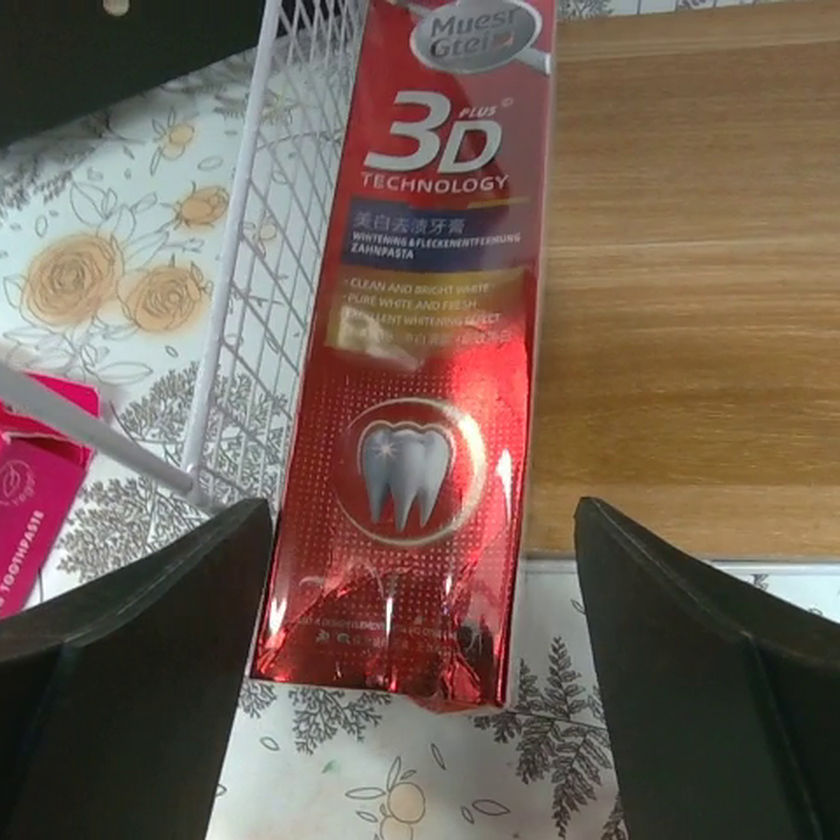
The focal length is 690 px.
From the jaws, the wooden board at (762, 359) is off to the right as seen in the photo.
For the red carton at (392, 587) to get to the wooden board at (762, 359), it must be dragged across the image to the right.
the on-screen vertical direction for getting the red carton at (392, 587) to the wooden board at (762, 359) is up
